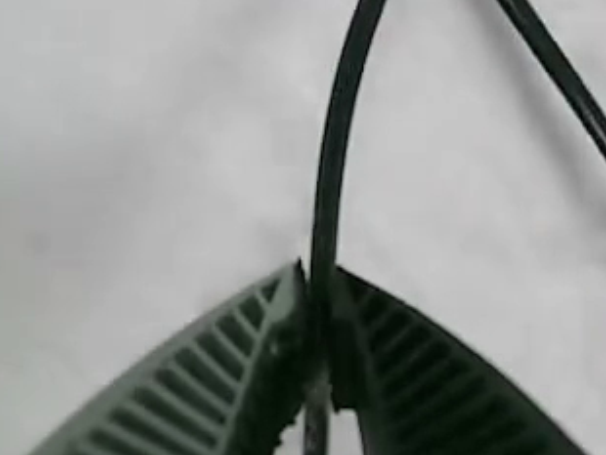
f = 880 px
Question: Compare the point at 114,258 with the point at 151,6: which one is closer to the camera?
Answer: The point at 151,6.

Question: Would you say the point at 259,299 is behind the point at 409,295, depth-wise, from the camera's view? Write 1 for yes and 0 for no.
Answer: 0

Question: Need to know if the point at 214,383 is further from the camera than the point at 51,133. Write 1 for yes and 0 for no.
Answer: 0

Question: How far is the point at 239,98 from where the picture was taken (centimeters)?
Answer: 18.1 centimetres.

